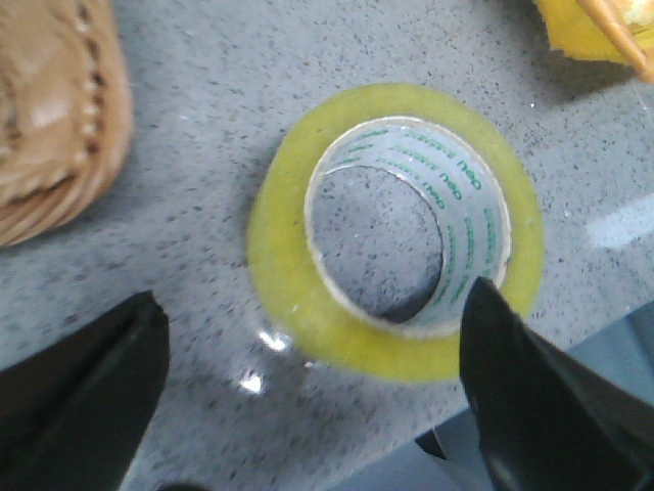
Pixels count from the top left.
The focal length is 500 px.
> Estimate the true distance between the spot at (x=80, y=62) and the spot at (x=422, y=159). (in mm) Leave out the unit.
133
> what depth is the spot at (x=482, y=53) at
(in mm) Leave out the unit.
271
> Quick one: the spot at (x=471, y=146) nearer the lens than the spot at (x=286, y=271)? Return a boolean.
False
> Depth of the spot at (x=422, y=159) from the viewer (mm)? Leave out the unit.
214
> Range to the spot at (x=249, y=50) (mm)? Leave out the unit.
233
